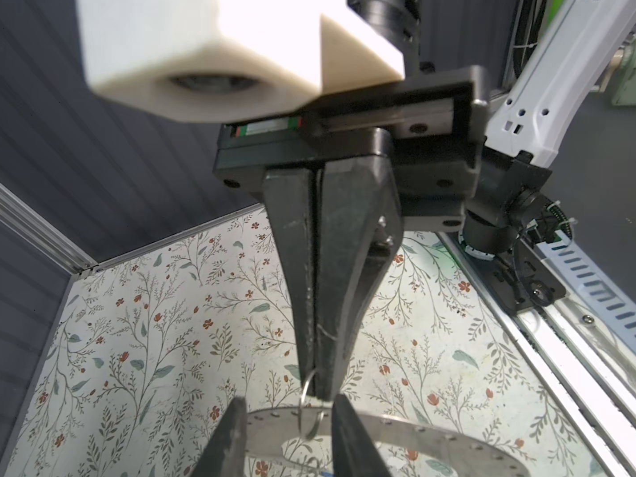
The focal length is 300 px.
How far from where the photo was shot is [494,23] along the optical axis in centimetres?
58.3

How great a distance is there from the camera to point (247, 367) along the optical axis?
41.0cm

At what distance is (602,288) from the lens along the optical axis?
0.386 m

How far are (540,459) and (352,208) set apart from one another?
0.346 m

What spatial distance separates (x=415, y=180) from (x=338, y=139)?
40 mm

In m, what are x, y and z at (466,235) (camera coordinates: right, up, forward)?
(0.196, 0.004, 0.427)

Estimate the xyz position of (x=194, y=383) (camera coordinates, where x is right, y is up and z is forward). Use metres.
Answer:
(-0.178, -0.194, 0.410)

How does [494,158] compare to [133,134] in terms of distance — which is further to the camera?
[133,134]

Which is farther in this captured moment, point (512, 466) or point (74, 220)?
point (74, 220)

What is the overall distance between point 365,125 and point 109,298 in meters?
0.627

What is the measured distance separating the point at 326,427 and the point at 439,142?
0.111m

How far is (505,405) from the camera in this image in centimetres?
33.3

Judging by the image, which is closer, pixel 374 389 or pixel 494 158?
pixel 494 158

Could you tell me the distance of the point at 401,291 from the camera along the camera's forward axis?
1.419ft

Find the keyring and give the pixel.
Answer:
(310, 423)

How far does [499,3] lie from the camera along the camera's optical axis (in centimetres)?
56.2

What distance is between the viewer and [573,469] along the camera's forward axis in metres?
0.295

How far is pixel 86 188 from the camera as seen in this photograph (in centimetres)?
55.5
